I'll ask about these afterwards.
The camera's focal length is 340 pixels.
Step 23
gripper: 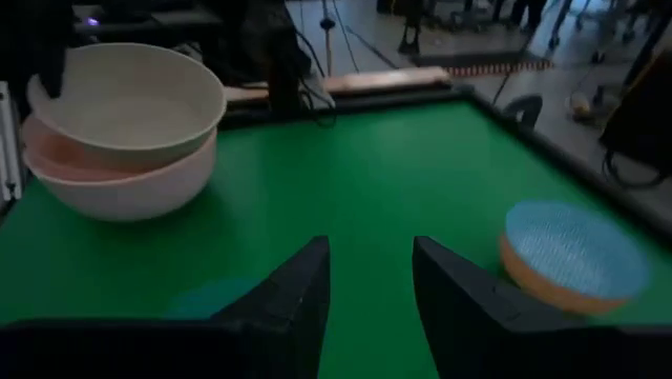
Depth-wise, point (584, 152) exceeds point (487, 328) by 198.6 centimeters.
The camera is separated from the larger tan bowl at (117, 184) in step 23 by 30.0 centimeters.
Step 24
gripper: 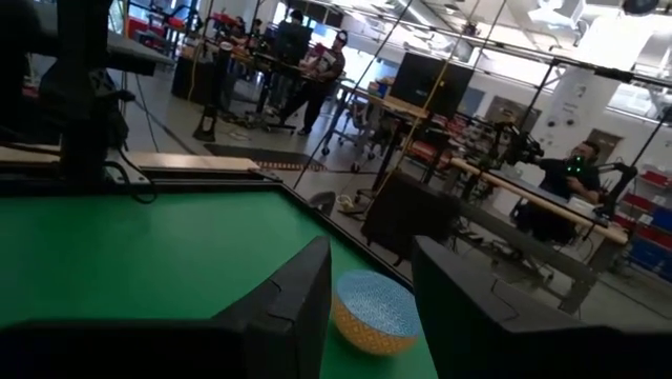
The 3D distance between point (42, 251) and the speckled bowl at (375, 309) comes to 36.7 centimeters.
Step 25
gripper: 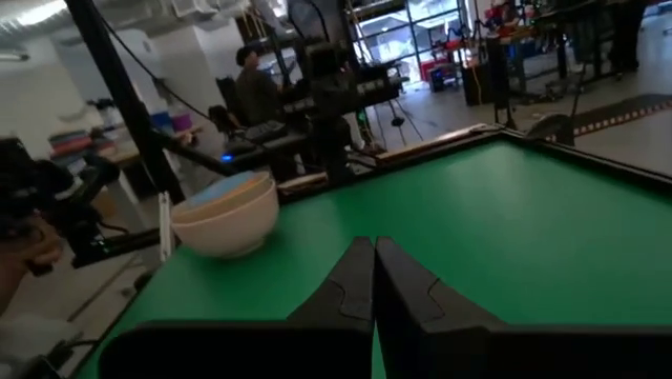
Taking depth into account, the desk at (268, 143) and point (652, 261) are 102.4 centimeters apart.
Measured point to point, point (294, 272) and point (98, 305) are 244.5 centimeters apart.
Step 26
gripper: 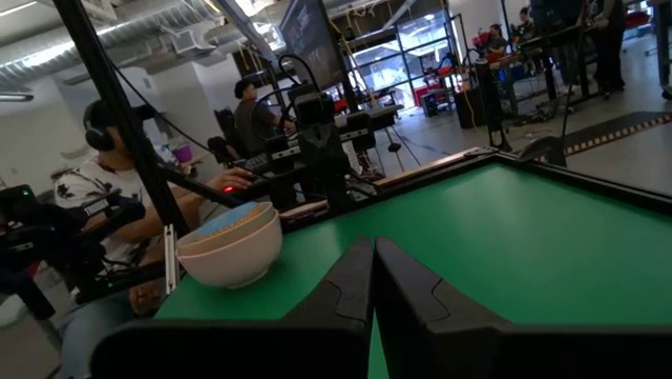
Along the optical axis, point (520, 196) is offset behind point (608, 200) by 9.7 centimeters.
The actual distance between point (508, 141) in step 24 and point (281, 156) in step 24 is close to 226.3 centimeters.
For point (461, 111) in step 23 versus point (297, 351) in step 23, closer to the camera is point (297, 351) in step 23.
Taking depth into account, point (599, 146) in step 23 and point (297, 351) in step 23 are 262.4 centimeters apart.
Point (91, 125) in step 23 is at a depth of 36.1 centimeters.
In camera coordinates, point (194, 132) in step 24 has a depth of 331.0 centimeters.
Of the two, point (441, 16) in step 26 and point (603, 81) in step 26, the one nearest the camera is point (603, 81) in step 26.
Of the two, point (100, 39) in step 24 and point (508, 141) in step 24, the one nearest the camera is point (100, 39) in step 24.
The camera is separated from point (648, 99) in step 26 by 326.8 centimeters.
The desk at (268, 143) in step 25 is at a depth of 115.9 centimeters.
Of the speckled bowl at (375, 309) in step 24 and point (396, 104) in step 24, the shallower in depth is the speckled bowl at (375, 309) in step 24.
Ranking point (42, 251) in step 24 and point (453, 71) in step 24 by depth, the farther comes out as point (453, 71) in step 24.
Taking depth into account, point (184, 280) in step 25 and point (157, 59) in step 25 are 461.7 centimeters apart.
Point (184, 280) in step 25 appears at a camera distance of 53.0 centimeters.
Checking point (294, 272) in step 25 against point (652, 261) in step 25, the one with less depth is point (652, 261) in step 25.
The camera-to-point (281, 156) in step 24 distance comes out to 370.4 centimeters.
